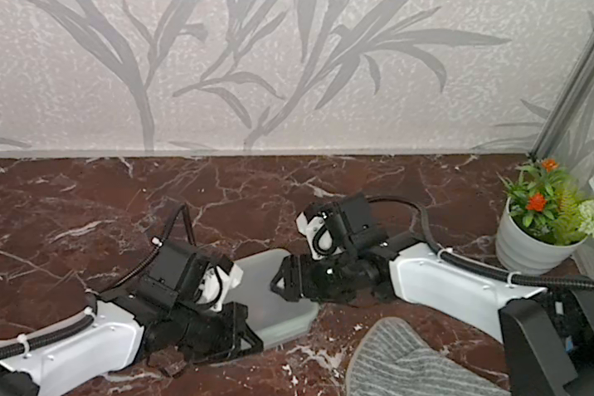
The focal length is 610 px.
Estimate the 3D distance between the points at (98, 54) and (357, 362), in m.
0.685
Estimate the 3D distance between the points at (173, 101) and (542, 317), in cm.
80.6
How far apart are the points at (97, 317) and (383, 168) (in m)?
0.766
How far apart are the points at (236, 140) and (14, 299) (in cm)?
52.5
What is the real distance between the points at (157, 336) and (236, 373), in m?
0.306
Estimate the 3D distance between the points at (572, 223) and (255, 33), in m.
0.595
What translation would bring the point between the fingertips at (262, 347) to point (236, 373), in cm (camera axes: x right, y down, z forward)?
-3.6, 5.6, 7.5
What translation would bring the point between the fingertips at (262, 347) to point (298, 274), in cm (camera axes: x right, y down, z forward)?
5.1, -10.3, 0.3
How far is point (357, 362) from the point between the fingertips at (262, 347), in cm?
17.7
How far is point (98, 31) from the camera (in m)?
1.054
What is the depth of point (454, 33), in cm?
105.8
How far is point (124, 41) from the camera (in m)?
1.071
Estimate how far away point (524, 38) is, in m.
1.073
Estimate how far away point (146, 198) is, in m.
1.165
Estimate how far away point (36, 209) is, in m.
1.148
